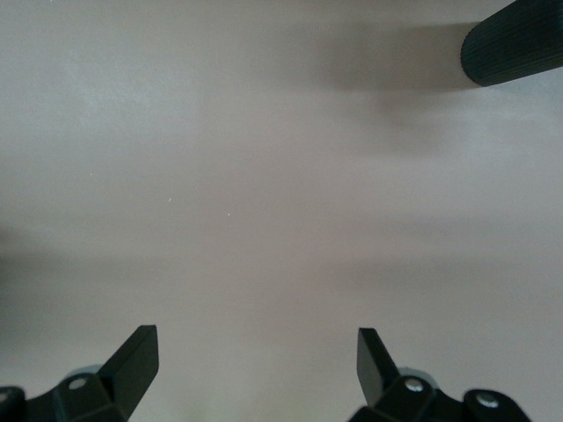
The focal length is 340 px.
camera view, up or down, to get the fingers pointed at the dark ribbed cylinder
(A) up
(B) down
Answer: A
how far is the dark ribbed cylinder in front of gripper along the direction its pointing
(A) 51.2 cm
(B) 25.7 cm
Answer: B
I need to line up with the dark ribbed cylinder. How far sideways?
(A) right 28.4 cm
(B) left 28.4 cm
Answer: A
